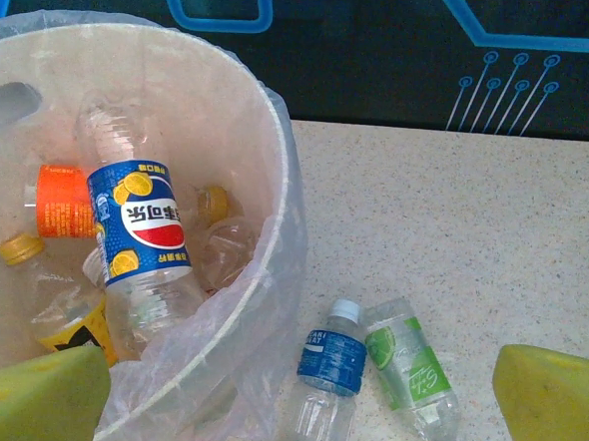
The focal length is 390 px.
**Question:** How far is the bin at pixel (213, 107) located from point (368, 188)? Say it as you would aloud.
**Answer:** thirty-one centimetres

**Question:** What's the camera's distance to point (368, 188)? Say it as you would aloud.
**Answer:** fifty-four centimetres

**Question:** Would you say the bin at pixel (213, 107) is behind point (269, 226), depth-wise, from the camera's view?
**Answer:** yes

**Question:** What's the distance to point (58, 410) from the camera position? Say it as you would aloud.
**Answer:** eight centimetres

**Question:** Is the distance from the camera to point (572, 308) smaller than the distance from the camera to point (50, 249)?
**Answer:** no

**Question:** Judge whether point (438, 349) lies more than 90 centimetres away from the camera.
**Answer:** no

**Question:** Compute the depth of point (335, 8) in camera coordinates. Say it as you would aloud.
**Answer:** forty-six centimetres

